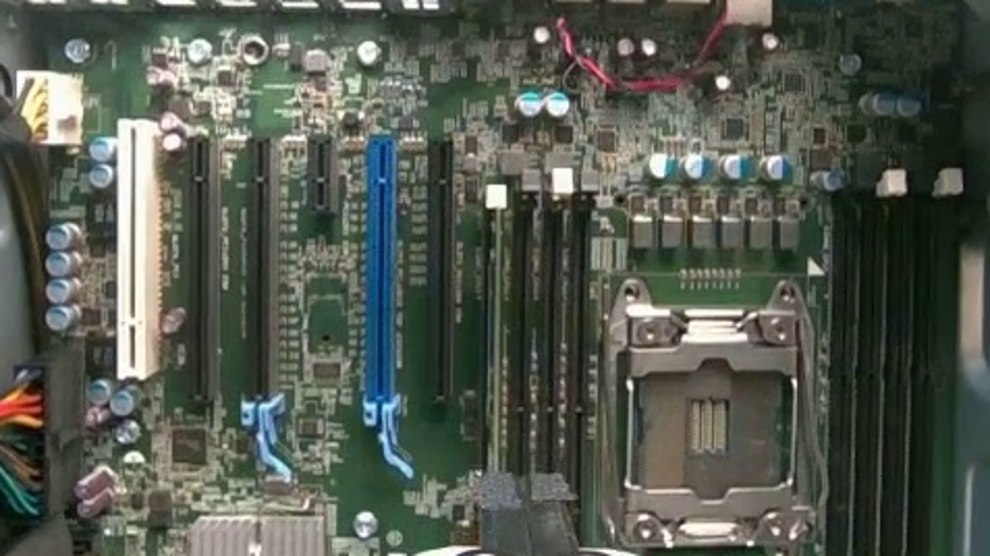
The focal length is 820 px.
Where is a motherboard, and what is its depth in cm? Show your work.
Pixel: (378, 262)
Edge pixels: (54, 336), (833, 262)
Size in the image = √((833 - 54)² + (336 - 262)²) = 783 px
Actual size ≈ 27.5 cm
Depth = focal length × actual size / size in the image = 820 × 27.5 / 783 = 28.8 cm
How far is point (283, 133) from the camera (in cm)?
28.4
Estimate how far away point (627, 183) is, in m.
0.289
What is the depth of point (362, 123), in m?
0.285
